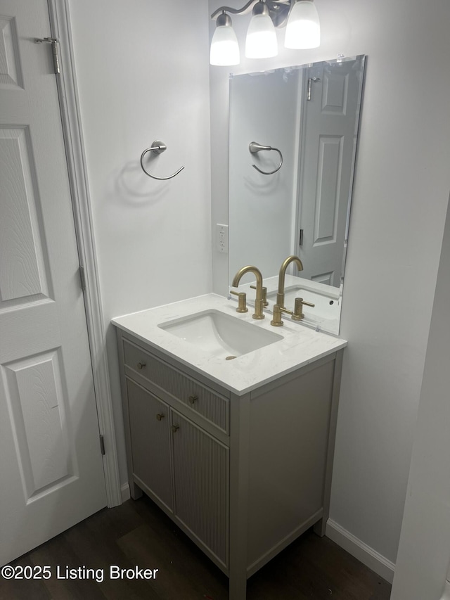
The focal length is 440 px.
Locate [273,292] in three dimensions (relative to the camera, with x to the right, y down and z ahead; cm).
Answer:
(21, -3, 190)

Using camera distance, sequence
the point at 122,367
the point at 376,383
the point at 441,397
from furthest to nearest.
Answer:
1. the point at 122,367
2. the point at 376,383
3. the point at 441,397

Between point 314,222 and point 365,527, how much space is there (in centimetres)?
120

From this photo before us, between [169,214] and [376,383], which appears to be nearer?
[376,383]

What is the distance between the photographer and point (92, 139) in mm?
1612

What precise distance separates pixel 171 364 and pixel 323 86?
1.11 metres

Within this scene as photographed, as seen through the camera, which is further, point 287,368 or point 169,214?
point 169,214

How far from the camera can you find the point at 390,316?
1458 mm

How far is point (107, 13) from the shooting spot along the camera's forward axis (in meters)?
1.56

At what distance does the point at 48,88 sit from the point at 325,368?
1365 mm

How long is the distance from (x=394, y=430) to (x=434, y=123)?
3.28 ft

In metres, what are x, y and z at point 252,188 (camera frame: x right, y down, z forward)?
(0.12, -0.48, 1.88)

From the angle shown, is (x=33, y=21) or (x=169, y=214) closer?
(x=33, y=21)

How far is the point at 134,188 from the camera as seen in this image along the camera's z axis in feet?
5.81

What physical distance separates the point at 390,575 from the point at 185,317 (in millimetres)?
1263

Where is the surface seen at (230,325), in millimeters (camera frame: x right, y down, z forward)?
(23, 110, 1905)

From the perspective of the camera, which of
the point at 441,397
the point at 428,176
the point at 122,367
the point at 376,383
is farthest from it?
the point at 122,367

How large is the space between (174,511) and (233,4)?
6.69 feet

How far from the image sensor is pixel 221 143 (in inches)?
75.4

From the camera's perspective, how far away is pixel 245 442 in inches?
54.2

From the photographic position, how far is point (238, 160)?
6.17 ft

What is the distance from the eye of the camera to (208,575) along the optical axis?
5.49 feet

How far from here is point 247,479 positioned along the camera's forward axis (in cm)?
143
